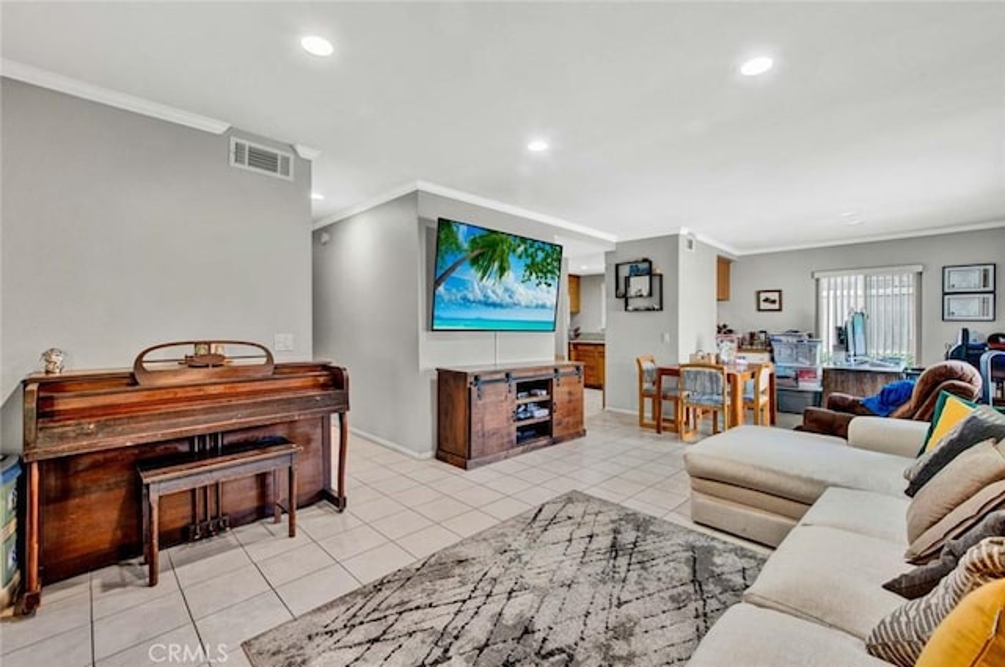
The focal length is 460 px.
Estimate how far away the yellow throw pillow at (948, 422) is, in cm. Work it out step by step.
Edge pixels: (947, 392), (924, 453)
True size: about 31.1 cm
Apparent size = sqrt((947 - 924)^2 + (453 - 392)^2) = 65 px
Depth = focal length * true size / apparent size = 460 * 31.1 / 65 = 220.1 cm
